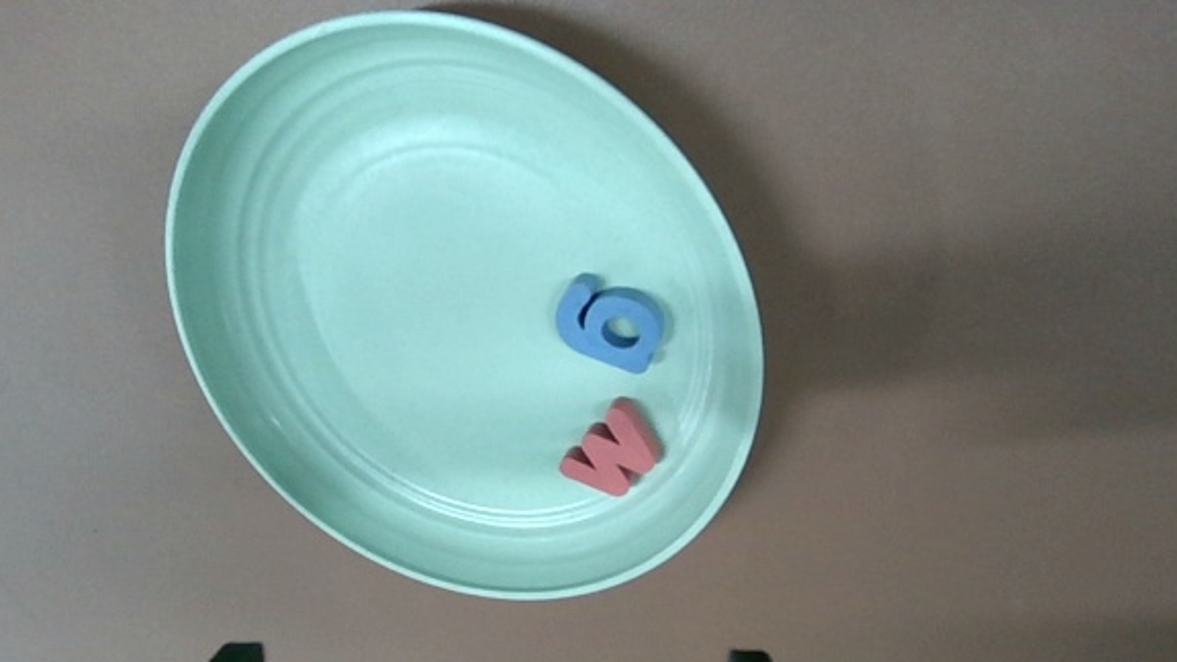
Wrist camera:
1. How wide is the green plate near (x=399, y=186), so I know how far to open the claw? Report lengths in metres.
roughly 0.192 m
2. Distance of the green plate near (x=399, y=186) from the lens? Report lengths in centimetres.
The camera is 25.1 cm from the green plate near (x=399, y=186).
